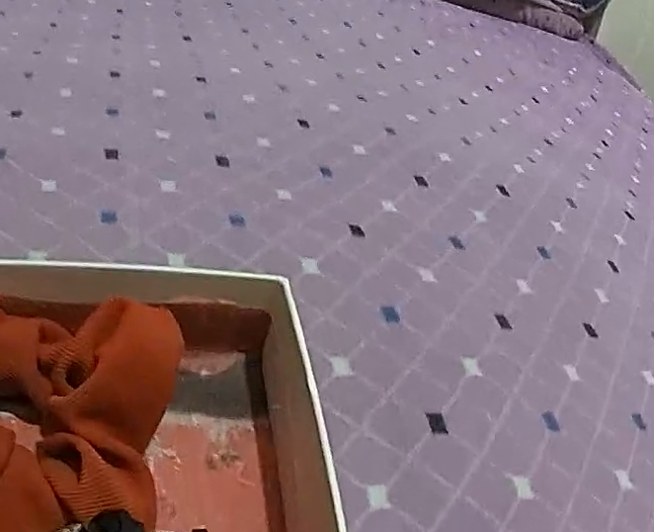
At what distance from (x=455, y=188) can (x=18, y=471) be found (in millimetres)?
275

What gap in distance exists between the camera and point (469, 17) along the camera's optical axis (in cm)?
80.9

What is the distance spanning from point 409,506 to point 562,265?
184mm

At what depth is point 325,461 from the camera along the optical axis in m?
0.136

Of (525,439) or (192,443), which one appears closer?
(192,443)

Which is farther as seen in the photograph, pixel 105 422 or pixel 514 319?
pixel 514 319

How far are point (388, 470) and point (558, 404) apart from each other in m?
0.087

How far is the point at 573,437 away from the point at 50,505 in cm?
18.3

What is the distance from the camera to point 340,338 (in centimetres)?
21.7

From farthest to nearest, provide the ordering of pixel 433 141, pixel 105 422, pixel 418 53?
1. pixel 418 53
2. pixel 433 141
3. pixel 105 422

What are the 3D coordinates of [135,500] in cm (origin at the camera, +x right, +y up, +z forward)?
(-4.1, -5.1, 12.2)

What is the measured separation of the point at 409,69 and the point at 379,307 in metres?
0.324

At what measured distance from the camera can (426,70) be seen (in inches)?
20.08

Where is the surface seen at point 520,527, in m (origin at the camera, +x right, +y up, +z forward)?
(0.065, -0.076, 0.174)

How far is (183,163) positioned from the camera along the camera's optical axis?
0.285 meters

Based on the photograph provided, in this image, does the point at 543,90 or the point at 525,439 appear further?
the point at 543,90

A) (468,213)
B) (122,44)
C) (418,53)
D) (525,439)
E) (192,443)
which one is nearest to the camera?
(192,443)

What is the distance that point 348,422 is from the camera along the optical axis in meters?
0.188

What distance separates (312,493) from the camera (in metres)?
0.139

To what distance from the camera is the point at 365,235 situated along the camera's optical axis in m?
0.273

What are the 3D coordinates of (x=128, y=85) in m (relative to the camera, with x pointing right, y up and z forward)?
(-0.112, 0.113, 0.348)

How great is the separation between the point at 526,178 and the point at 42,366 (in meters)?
0.321

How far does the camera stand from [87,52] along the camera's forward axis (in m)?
0.388
